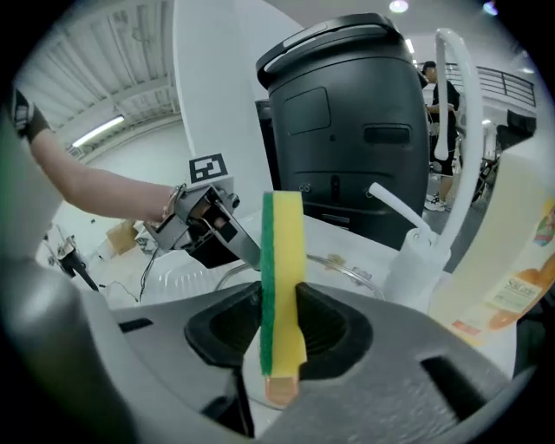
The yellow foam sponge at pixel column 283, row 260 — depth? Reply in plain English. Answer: Close to 96 millimeters.
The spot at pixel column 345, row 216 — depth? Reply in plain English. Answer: Close to 411 millimeters.
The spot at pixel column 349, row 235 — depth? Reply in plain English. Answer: Close to 259 millimeters.
